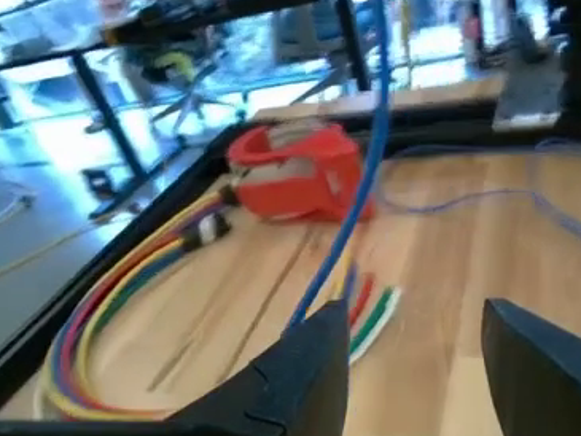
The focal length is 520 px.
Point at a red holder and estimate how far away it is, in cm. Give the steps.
Position in the image: (309, 196)
Endpoints: (294, 142), (294, 218)
Apparent size = 218 - 142 = 76 px
Real size ≈ 6.0 cm
Distance = focal length × real size / apparent size = 520 × 6.0 / 76 = 41.1 cm
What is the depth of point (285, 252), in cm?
39.8
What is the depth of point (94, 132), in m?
4.088
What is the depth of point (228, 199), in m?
0.477
